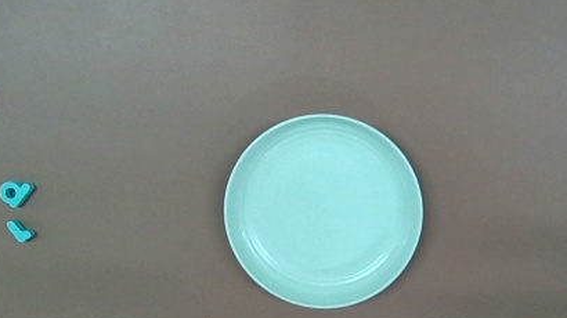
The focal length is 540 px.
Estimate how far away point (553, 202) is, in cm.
55.5
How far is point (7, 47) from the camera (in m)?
0.532
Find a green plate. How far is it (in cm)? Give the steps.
Location: (324, 214)
Opposite edges: (224, 211), (422, 211)
Apparent size = 422 − 224 = 198 px
True size ≈ 19.9 cm
Distance = focal length × true size ÷ apparent size = 540 × 19.9 ÷ 198 = 54.3 cm
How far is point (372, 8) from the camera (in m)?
0.520
